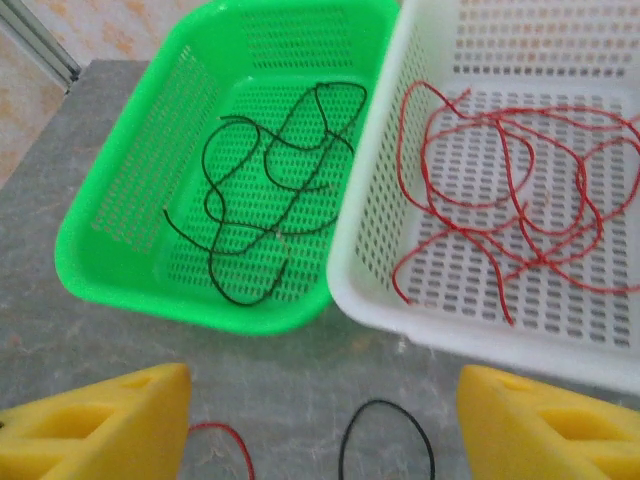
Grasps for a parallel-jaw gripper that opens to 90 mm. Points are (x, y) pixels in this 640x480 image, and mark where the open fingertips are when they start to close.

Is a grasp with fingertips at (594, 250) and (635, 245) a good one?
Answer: No

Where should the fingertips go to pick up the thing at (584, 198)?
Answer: [[563, 192], [598, 188]]

